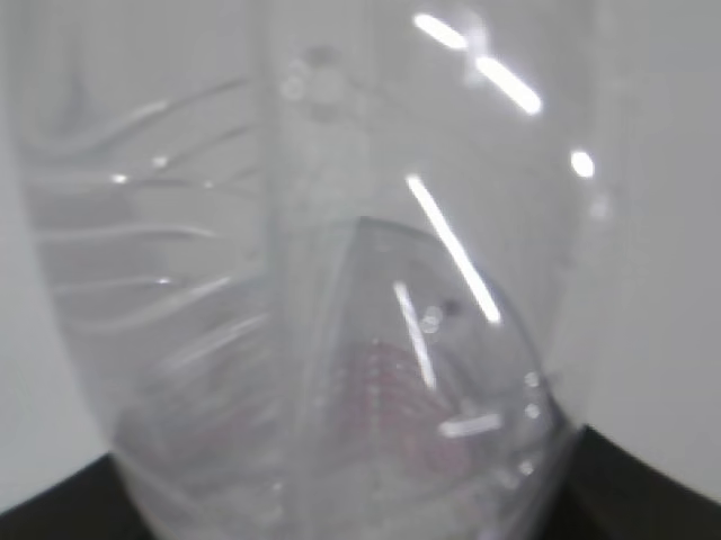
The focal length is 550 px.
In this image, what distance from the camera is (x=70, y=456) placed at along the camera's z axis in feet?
0.664

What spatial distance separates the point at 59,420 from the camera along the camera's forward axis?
212 millimetres

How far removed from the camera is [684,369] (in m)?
0.265

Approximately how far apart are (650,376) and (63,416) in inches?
10.23

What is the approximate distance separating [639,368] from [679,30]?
6.93 inches

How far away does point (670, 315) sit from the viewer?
27.2 centimetres

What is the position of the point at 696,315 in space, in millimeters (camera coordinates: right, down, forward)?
(160, 32, 267)

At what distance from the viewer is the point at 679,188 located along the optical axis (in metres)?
0.278

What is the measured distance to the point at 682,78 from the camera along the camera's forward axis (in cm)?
28.6

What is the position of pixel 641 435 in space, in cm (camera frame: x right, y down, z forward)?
(13.4, 9.0, 26.7)

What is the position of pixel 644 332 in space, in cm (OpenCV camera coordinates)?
(13.9, 4.1, 27.5)

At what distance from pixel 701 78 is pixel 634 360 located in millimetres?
146

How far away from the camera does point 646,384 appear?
0.270 m

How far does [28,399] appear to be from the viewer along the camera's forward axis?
21.6 cm

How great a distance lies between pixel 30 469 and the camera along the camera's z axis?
201 millimetres
